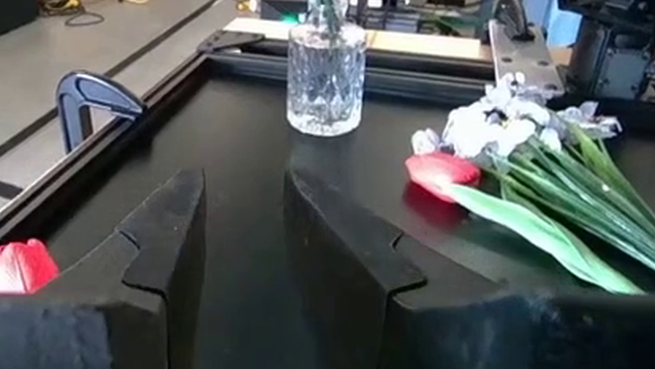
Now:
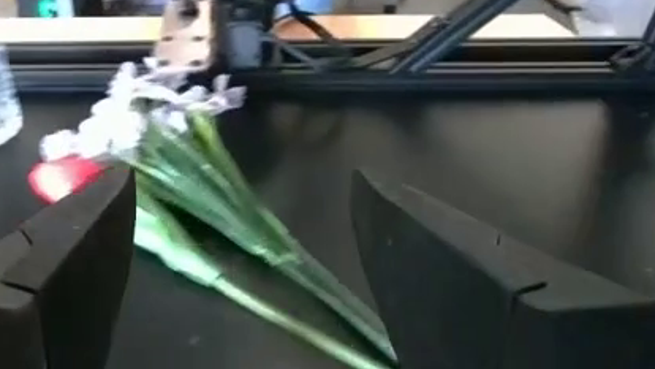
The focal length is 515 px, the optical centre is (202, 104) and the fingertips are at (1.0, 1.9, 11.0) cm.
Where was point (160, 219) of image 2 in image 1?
[561, 231]
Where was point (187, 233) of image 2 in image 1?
[589, 248]
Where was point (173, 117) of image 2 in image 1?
[545, 134]
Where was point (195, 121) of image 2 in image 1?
[582, 142]
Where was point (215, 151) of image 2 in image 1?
[616, 176]
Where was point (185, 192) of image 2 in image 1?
[584, 209]
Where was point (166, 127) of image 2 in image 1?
[540, 142]
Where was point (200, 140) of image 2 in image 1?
[586, 162]
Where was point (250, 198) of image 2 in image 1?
out of view
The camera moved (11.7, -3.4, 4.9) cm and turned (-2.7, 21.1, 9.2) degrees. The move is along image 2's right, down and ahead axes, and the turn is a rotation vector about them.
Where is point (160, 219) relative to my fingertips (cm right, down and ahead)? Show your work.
Match in image 1: (561, 231)
Lens distortion: small
Without the rotation = (561, 231) rotated by (2.7, -21.1, -9.2) degrees = (338, 152)
Shift in x = 338 − 160 = 178 px
Pixels from centre = 338 − 202 = 136 px
Depth = (focal length × move right − pixels from centre × move ahead) / shift = (515 × 11.7 − 136 × 4.9) / 178 = (6025.5 − 666.4) / 178 = 5359.1 / 178 = 30.1 cm
Right of the camera = (x − centre x) × depth / focal length = (160 − 202) × 30.1 / 515 = -2.5 cm
Down from the camera = (y − centre y) × depth / focal length = (219 − 104) × 30.1 / 515 = 6.7 cm
From the fingertips = (right, down, depth) − fingertips = (-2.5, 6.7, 30.1) − (1.0, 1.9, 11.0) = (-3.5, 4.8, 19.1) cm
Is that point where the fingertips would close? no
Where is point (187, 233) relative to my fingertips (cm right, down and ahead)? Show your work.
Match in image 1: (589, 248)
Lens distortion: small
Without the rotation = (589, 248) rotated by (2.7, -21.1, -9.2) degrees = (359, 161)
Shift in x = 359 − 187 = 172 px
Pixels from centre = 359 − 202 = 157 px
Depth = (focal length × move right − pixels from centre × move ahead) / shift = (515 × 11.7 − 157 × 4.9) / 172 = (6025.5 − 769.3) / 172 = 5256.2 / 172 = 30.6 cm
Right of the camera = (x − centre x) × depth / focal length = (187 − 202) × 30.6 / 515 = -0.9 cm
Down from the camera = (y − centre y) × depth / focal length = (233 − 104) × 30.6 / 515 = 7.7 cm
From the fingertips = (right, down, depth) − fingertips = (-0.9, 7.7, 30.6) − (1.0, 1.9, 11.0) = (-1.9, 5.8, 19.6) cm
Is that point where the fingertips would close? no
